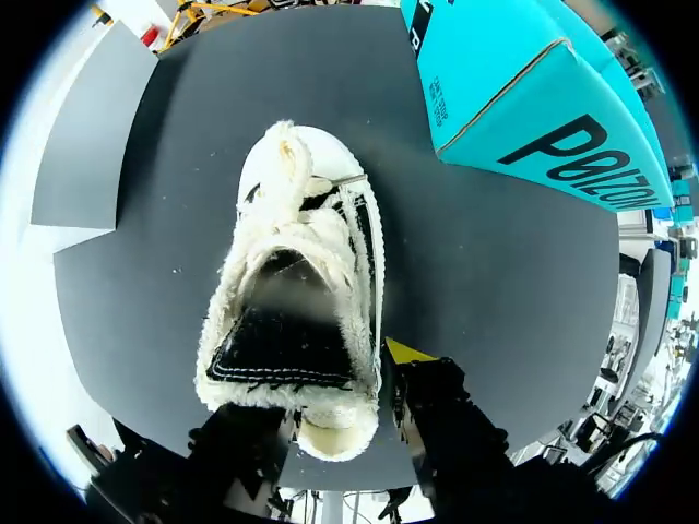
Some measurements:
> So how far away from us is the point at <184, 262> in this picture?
17.7 cm
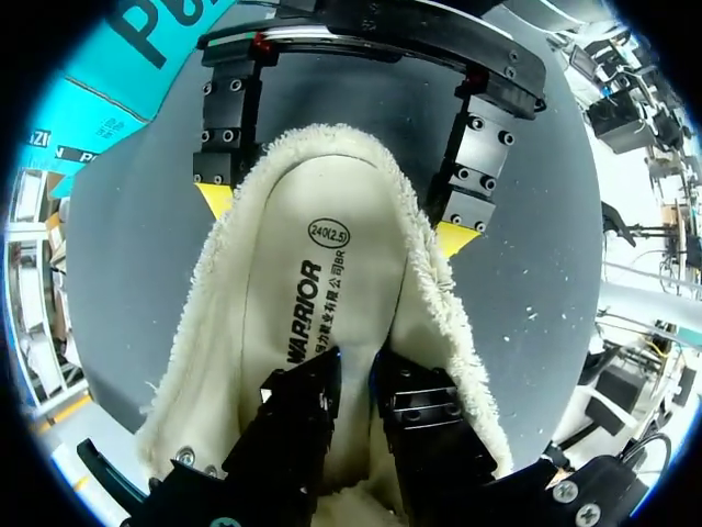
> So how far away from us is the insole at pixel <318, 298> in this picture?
9.9 cm
